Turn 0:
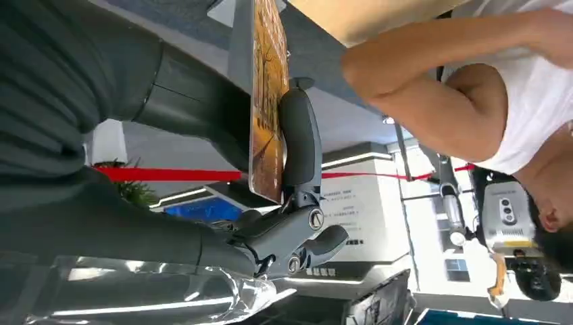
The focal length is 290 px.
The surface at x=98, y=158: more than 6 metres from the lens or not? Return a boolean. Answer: False
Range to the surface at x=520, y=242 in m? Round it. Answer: Approximately 1.5 metres.
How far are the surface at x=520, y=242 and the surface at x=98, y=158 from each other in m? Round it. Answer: Close to 3.1 metres.
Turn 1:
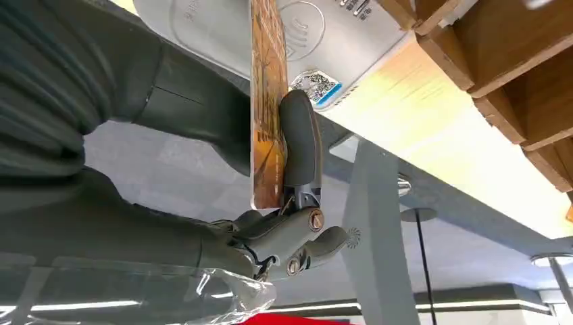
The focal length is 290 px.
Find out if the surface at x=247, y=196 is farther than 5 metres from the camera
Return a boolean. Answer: False
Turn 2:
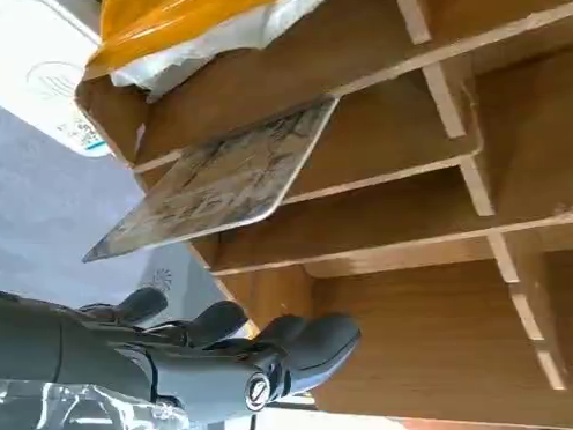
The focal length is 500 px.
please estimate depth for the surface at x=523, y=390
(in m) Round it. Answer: It's roughly 0.2 metres from the lens.
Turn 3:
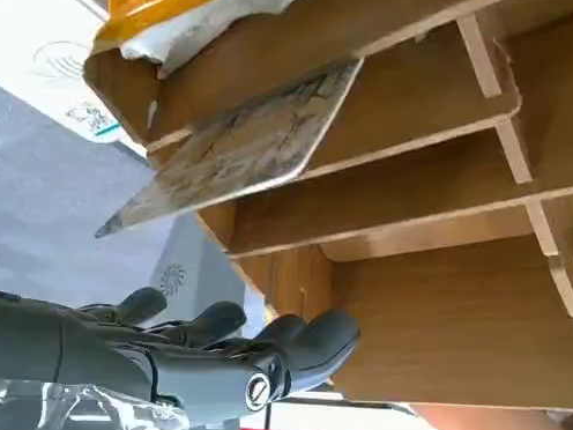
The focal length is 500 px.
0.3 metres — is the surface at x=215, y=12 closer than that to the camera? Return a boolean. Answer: True
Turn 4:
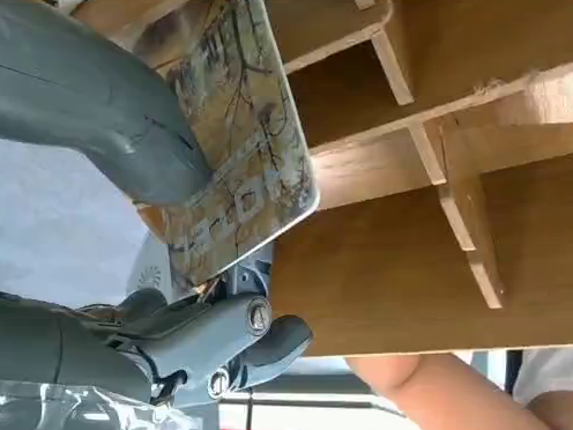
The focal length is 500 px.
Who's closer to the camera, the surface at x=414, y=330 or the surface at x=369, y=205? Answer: It's the surface at x=414, y=330.
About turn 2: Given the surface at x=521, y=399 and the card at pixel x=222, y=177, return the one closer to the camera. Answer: The card at pixel x=222, y=177 is closest.
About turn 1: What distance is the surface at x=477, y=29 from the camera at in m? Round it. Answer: The camera is 0.1 metres from the surface at x=477, y=29.
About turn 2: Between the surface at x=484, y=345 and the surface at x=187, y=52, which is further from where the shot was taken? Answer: It would be the surface at x=484, y=345.
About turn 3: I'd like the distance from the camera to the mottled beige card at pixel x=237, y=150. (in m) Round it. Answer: 0.1 metres from the camera.
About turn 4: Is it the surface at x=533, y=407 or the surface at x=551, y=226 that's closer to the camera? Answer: The surface at x=551, y=226, I think.
